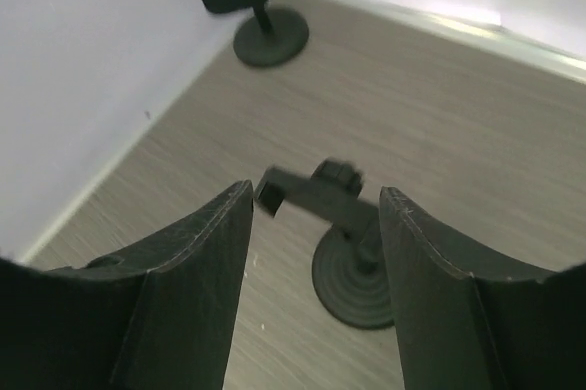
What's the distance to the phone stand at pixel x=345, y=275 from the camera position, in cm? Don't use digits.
thirty-seven centimetres
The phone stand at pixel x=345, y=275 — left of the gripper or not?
no
